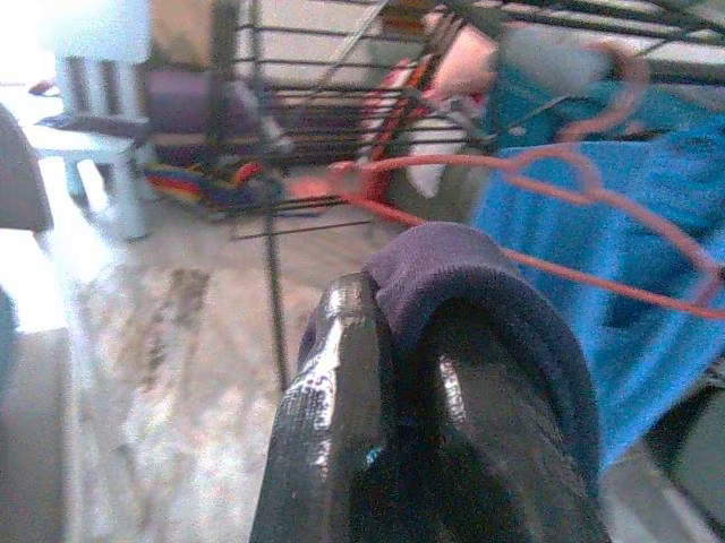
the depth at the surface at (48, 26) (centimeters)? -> I'd estimate 113.7cm.
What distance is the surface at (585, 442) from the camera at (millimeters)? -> Approximately 72mm.
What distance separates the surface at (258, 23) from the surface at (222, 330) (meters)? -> Around 0.666m.
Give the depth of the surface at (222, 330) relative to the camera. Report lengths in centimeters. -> That's 109.4cm.
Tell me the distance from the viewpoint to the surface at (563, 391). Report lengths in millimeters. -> Somewhere near 72mm.
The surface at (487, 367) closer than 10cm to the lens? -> Yes
